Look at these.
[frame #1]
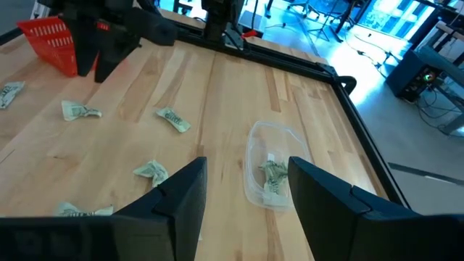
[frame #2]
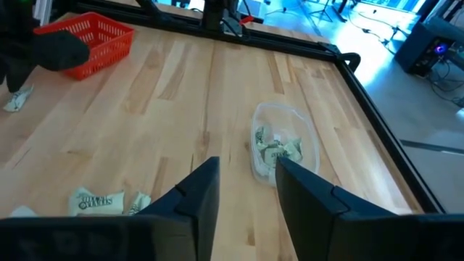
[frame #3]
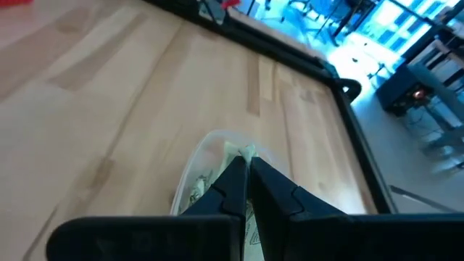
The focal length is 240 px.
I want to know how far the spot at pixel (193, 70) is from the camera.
0.361 metres
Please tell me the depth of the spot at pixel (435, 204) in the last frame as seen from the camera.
2.083 metres
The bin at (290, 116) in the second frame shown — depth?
0.455 metres
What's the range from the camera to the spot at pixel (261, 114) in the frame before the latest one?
0.444 metres
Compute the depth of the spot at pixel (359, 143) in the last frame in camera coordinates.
0.403 metres
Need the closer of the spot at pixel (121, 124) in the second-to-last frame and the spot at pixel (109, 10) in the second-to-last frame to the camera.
the spot at pixel (121, 124) in the second-to-last frame
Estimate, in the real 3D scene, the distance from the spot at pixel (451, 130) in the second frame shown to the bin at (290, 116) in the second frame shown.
2.654 metres
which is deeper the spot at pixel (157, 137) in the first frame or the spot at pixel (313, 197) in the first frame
the spot at pixel (157, 137) in the first frame
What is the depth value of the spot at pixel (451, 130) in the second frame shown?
2.217 metres
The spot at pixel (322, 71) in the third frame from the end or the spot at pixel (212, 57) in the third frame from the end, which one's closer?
the spot at pixel (212, 57) in the third frame from the end
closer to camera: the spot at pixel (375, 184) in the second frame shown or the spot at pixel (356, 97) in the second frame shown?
the spot at pixel (375, 184) in the second frame shown
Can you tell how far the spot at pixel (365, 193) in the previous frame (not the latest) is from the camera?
0.360 metres
